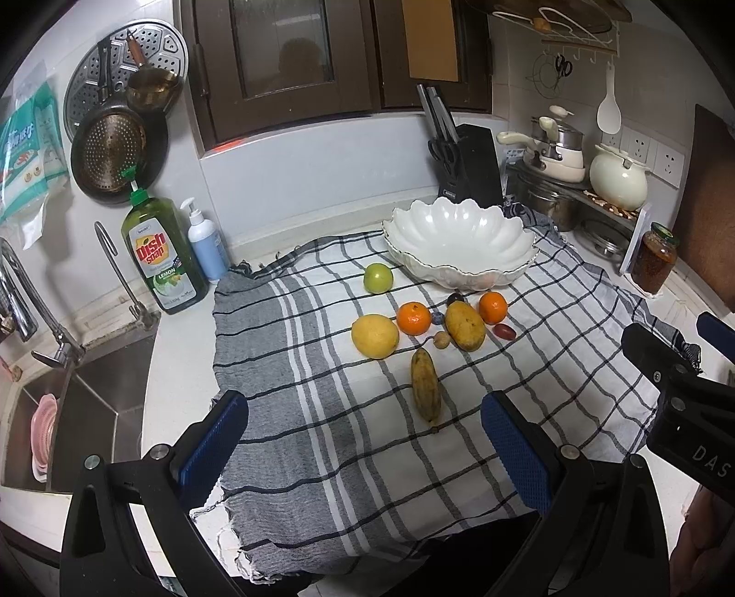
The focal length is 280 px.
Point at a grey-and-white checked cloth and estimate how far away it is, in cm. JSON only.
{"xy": [349, 441], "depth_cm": 28.5}
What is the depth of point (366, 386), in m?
0.336
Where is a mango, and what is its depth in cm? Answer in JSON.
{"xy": [465, 326], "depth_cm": 35.0}
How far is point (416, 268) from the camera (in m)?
0.421
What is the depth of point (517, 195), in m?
0.634
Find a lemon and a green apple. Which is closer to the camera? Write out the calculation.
Lemon: pixel (375, 335), depth ≈ 33.6 cm
Green apple: pixel (378, 277), depth ≈ 43.4 cm
Compare the depths: 33.6 < 43.4
Closer: lemon
